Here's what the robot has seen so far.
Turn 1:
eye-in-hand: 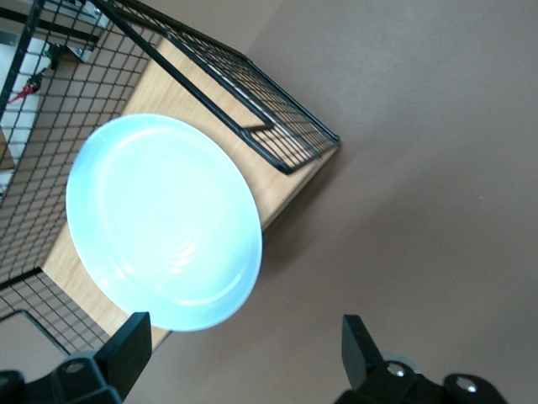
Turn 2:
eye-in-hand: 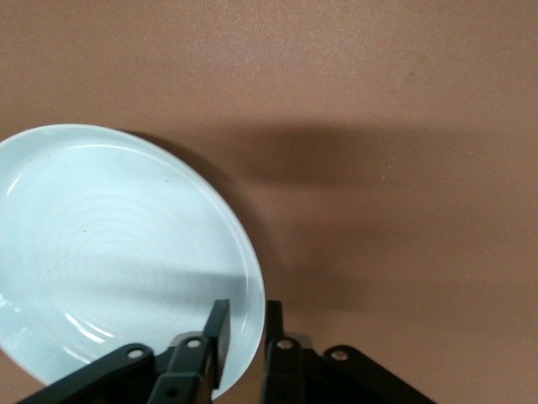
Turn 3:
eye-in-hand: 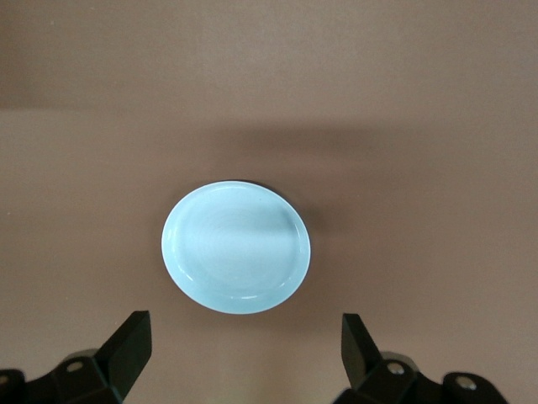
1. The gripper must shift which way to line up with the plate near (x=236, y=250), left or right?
left
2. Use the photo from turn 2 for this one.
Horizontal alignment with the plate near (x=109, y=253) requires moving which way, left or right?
left
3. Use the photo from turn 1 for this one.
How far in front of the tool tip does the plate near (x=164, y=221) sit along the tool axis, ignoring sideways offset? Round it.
approx. 12cm
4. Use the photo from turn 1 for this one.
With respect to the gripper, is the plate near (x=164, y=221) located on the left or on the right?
left
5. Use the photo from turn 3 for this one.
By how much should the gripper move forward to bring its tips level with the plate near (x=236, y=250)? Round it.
approx. 25cm
